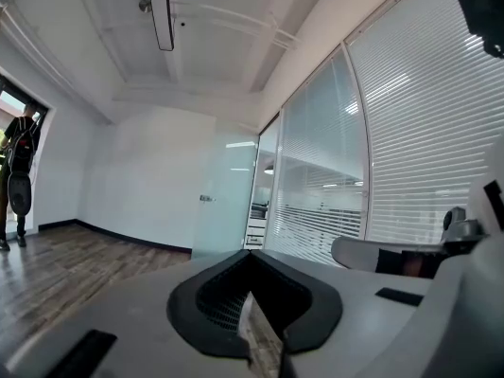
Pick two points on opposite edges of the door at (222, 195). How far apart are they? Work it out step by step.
True span: about 80.1 cm
Opposite edges: (201, 192), (249, 200)
Span in pixels = sqrt((249 - 201)^2 + (200 - 192)^2) = 49 px
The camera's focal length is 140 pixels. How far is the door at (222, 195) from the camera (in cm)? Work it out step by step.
Depth = focal length * true span / span in pixels = 140 * 80.1 / 49 = 228.9 cm
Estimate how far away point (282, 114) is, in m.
1.74
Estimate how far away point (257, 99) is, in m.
2.86
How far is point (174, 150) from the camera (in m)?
2.29
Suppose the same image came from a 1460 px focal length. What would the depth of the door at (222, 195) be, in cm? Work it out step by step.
Depth = focal length * true span / span in pixels = 1460 * 80.1 / 49 = 2386.7 cm
